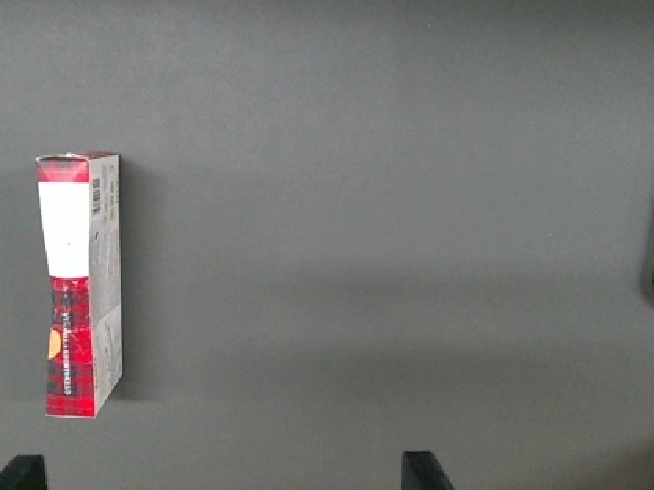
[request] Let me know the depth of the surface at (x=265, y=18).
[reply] 0.50 m
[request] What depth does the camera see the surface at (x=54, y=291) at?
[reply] 0.44 m
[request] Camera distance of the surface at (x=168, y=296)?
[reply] 0.53 m
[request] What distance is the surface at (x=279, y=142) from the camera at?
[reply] 0.52 m
